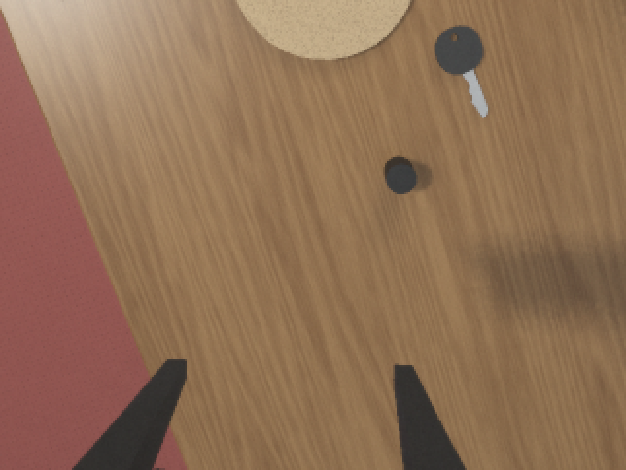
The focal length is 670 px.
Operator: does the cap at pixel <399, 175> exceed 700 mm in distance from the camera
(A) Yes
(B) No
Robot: B
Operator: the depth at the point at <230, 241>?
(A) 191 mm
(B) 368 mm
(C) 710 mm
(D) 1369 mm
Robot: B
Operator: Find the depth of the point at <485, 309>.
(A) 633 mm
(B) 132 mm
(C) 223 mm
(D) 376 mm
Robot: D
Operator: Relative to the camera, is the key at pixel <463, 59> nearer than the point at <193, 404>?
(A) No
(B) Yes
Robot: B
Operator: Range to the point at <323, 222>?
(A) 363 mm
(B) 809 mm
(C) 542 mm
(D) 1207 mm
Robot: A
